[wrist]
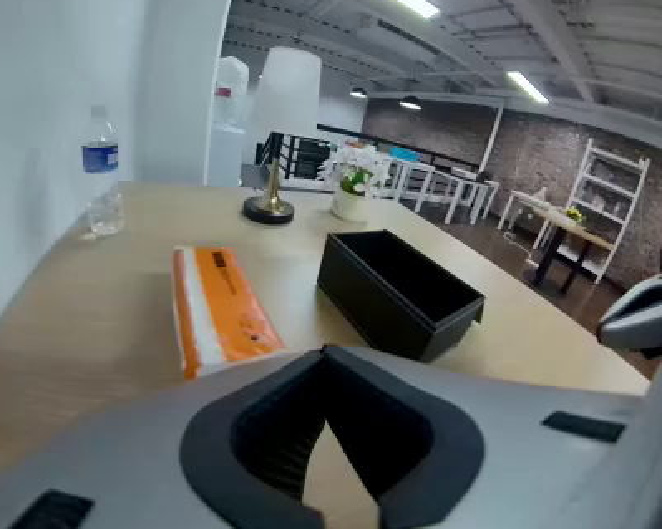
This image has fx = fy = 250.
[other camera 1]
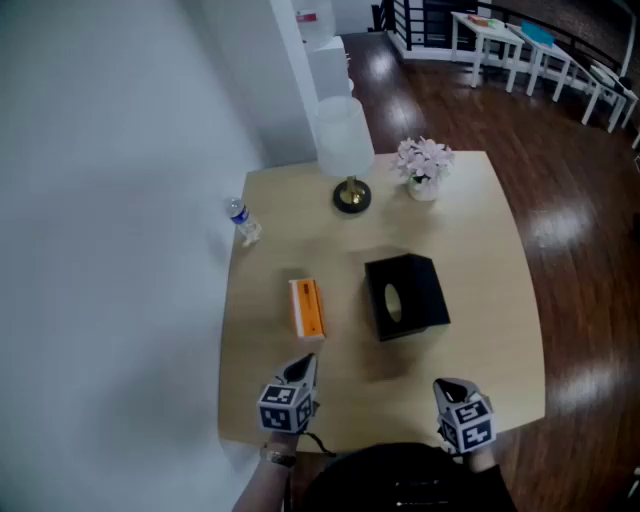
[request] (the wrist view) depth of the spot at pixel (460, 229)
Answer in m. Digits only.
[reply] 3.90
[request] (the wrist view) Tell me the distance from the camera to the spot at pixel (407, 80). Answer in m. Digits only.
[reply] 5.56
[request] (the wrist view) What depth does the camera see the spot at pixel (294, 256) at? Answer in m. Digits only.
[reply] 0.47
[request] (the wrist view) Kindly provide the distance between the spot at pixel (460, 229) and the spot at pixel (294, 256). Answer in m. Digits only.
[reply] 4.12
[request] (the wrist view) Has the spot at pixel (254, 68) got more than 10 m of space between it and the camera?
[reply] No
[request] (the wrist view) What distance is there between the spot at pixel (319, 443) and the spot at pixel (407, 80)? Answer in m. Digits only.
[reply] 7.70
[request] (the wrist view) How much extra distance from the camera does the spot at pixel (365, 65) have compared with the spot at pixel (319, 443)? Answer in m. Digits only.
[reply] 4.87
